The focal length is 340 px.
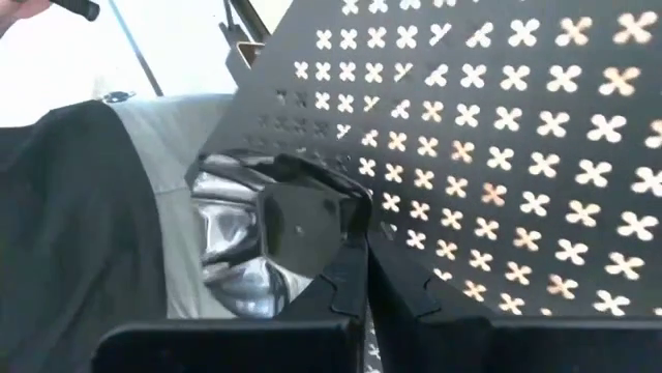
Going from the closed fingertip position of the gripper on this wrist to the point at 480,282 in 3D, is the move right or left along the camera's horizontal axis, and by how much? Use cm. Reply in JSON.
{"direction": "right", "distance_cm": 3.5}

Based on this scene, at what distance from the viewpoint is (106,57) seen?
2.34 meters

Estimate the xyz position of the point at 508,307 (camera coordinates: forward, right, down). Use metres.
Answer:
(0.103, 0.053, 0.037)

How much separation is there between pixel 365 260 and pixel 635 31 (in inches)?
3.15

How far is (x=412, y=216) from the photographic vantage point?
0.385 feet

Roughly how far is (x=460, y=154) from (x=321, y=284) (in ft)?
0.20

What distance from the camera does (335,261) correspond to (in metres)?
0.08

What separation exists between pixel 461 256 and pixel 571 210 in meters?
0.03

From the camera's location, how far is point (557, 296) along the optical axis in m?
0.09

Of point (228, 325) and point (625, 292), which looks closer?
point (228, 325)

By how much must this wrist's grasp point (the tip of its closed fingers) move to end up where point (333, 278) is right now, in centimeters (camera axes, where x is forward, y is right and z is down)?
(-3.7, -1.1, 0.1)

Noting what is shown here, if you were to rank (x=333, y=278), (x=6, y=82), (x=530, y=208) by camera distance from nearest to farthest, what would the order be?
(x=333, y=278)
(x=530, y=208)
(x=6, y=82)

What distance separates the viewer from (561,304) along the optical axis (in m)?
0.09

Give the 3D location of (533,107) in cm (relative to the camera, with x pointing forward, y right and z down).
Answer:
(8.9, 5.2, -2.1)

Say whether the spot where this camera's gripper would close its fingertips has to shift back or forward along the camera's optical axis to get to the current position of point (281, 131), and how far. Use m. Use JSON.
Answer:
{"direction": "forward", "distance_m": 0.040}

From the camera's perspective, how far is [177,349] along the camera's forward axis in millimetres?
35

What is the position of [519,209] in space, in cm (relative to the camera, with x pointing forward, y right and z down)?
(9.6, 5.2, 0.6)

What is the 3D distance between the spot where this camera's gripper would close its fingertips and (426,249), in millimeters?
22

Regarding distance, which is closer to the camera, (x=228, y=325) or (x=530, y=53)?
(x=228, y=325)

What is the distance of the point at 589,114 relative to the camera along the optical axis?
0.08 metres

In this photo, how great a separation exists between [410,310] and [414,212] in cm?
5.9

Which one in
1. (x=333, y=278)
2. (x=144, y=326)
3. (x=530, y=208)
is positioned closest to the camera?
(x=144, y=326)

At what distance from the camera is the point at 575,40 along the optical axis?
0.08 meters

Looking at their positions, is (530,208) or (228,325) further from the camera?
(530,208)

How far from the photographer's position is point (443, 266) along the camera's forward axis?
0.373 ft

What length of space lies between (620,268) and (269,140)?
0.13 meters

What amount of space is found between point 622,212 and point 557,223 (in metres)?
0.01
